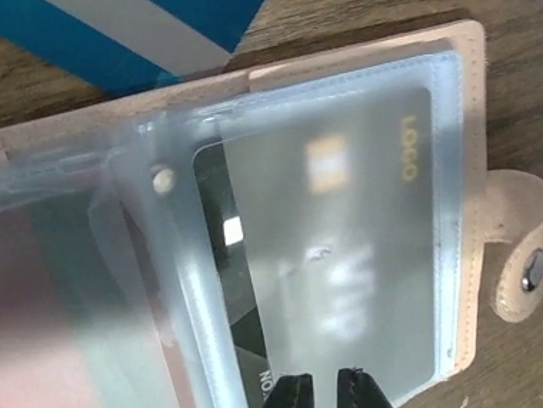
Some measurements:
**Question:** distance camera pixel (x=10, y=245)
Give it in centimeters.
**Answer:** Estimated at 9.8 centimeters.

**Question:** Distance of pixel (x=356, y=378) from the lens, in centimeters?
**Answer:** It's 8.6 centimeters away.

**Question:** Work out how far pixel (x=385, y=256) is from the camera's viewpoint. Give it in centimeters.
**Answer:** Around 13.2 centimeters.

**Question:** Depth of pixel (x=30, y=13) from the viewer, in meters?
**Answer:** Maybe 0.090 meters.

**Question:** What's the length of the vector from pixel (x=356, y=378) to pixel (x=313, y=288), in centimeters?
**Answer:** About 4.1 centimeters apart.

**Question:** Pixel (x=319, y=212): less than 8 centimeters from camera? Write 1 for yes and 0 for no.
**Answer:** 0

